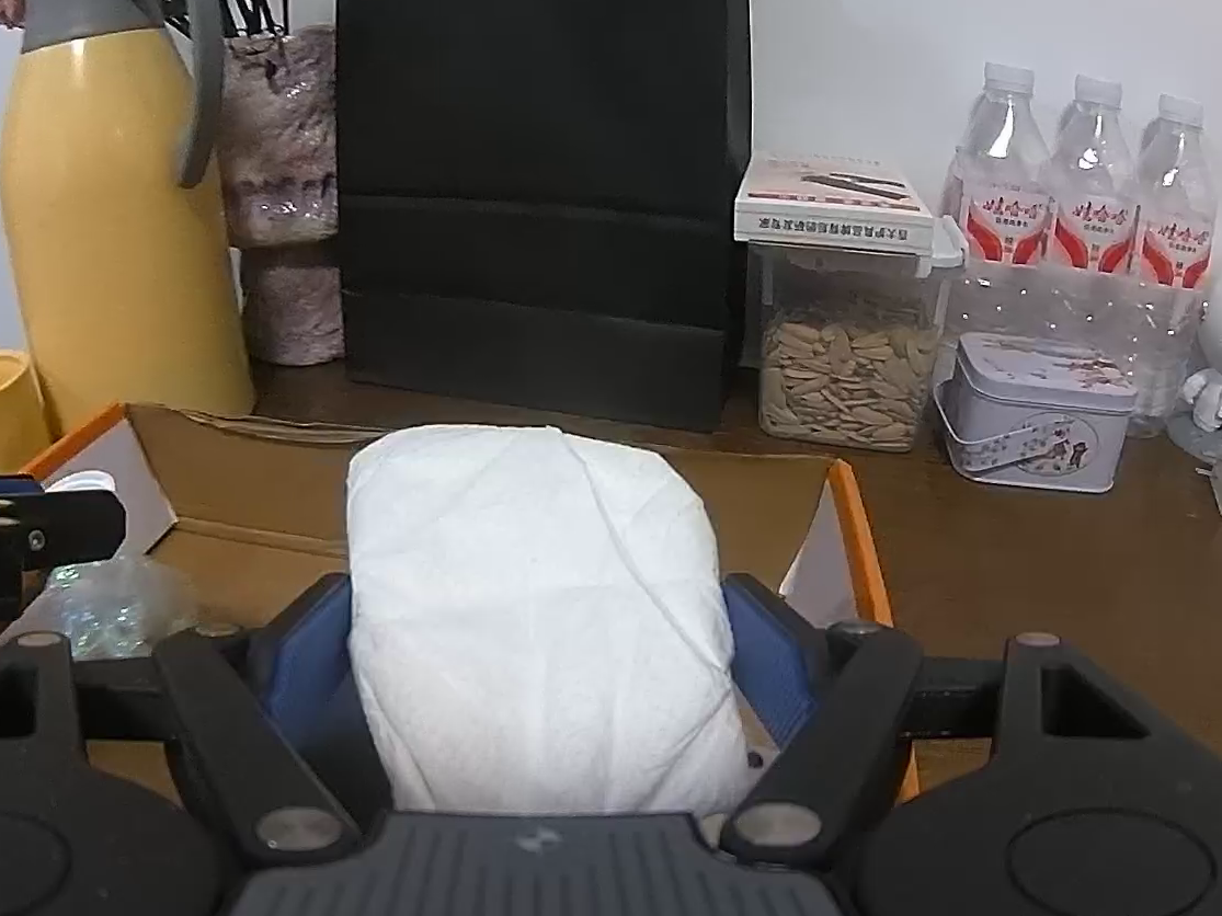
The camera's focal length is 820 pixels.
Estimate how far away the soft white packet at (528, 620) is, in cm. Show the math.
Actual size ≈ 6.1 cm
Endpoints: (351, 620), (728, 620)
Apparent size = 728 − 351 = 377 px
Distance = focal length × actual size / apparent size = 820 × 6.1 / 377 = 13.3 cm
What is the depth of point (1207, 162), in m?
0.388
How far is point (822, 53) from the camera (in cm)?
47.5
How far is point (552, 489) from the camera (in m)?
0.154
